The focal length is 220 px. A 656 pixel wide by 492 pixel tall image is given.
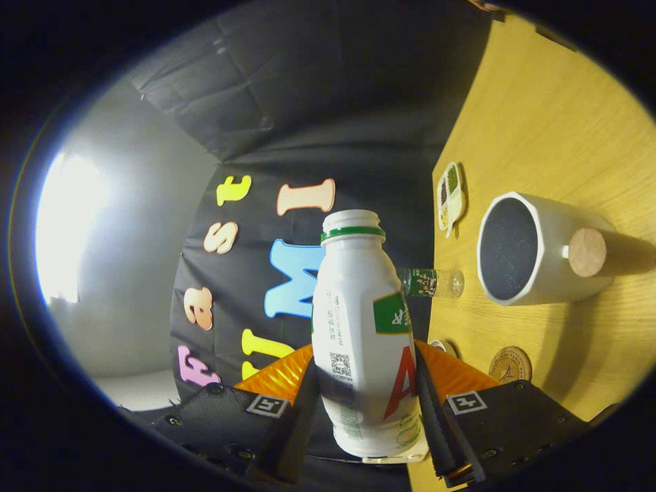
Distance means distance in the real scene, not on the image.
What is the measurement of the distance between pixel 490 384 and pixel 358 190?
2.975 ft

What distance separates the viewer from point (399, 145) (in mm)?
919

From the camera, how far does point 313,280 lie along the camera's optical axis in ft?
2.677

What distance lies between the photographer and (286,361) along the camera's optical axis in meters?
0.106

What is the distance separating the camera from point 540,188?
0.142 metres

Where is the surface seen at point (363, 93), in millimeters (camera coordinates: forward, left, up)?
(693, -98, 706)

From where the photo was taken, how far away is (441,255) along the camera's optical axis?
0.494m

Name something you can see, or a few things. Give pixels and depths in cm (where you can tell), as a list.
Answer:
- white bottle [364, 328]: 9.4 cm
- small clear bottle [434, 283]
- white cup [542, 249]
- small divided white dish [450, 197]: 43.9 cm
- round cork coaster [510, 364]: 13.2 cm
- wooden table [562, 116]

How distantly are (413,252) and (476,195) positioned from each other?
0.452 metres

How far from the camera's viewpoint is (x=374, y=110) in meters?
0.776

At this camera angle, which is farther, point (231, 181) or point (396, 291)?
point (231, 181)

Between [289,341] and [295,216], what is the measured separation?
1.873 ft

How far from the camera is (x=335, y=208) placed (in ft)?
2.957

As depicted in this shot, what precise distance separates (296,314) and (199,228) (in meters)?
0.811

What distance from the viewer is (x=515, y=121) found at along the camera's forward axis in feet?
0.568

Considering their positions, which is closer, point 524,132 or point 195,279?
point 524,132

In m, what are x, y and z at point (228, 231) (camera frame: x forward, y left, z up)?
(1.036, 0.497, 0.086)

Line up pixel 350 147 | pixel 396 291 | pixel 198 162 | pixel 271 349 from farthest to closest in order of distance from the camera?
1. pixel 198 162
2. pixel 350 147
3. pixel 271 349
4. pixel 396 291
